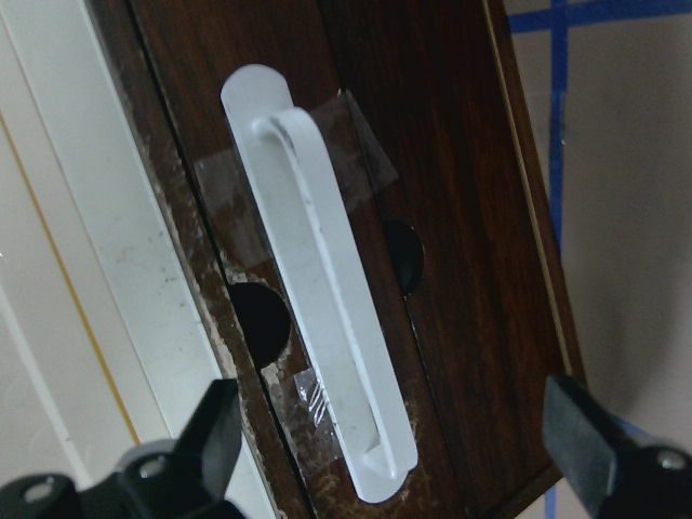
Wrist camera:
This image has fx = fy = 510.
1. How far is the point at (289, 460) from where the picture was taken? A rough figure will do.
approximately 23 centimeters
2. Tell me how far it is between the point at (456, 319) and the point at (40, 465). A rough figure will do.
approximately 20 centimeters
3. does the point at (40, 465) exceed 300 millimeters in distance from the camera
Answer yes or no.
no
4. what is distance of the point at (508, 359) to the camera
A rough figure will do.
approximately 29 centimeters
